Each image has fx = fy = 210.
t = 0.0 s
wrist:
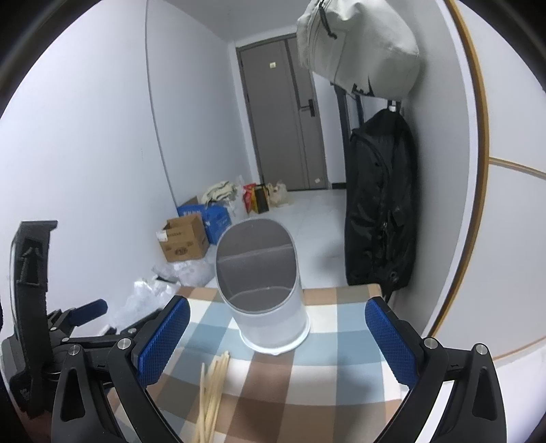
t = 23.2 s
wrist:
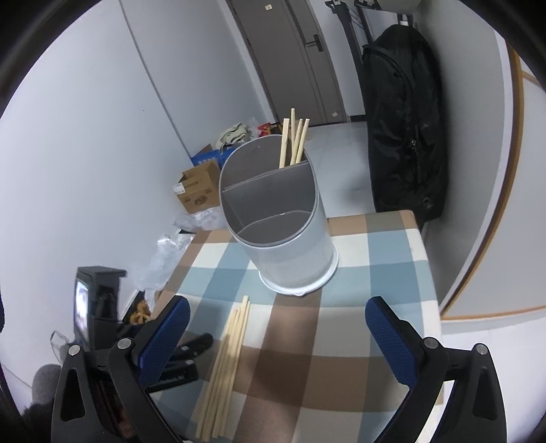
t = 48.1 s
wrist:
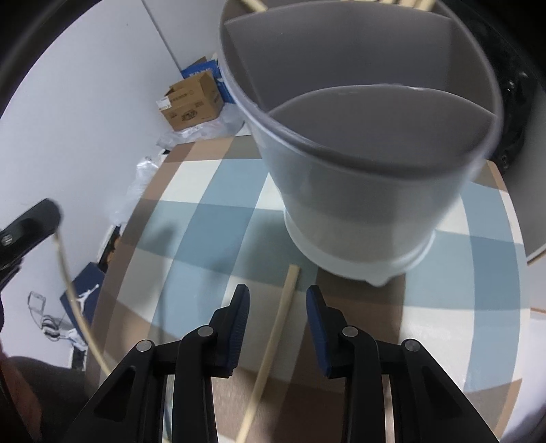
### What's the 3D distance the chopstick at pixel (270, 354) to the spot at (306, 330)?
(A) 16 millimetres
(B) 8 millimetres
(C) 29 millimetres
(C)

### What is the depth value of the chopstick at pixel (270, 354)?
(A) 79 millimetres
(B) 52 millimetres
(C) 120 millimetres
(C)

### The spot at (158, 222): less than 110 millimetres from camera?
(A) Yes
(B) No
(B)

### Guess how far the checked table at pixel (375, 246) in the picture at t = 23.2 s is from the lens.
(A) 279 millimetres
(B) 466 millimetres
(A)

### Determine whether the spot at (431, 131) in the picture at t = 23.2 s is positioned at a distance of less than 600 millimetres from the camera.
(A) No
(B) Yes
(B)

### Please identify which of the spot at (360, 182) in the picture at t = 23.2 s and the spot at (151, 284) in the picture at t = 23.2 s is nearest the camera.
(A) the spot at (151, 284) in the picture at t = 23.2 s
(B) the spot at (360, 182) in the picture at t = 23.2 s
(A)

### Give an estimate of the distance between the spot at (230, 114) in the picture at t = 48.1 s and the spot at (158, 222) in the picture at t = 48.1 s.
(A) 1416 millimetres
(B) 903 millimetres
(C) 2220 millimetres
(B)

